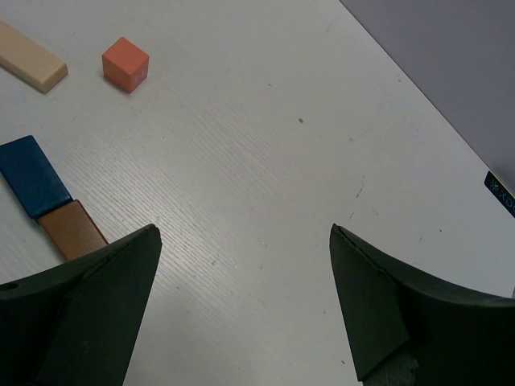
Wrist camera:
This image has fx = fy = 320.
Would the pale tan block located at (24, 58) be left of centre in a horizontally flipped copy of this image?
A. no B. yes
A.

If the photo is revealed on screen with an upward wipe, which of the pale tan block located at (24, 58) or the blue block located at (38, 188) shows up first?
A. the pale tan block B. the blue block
B.

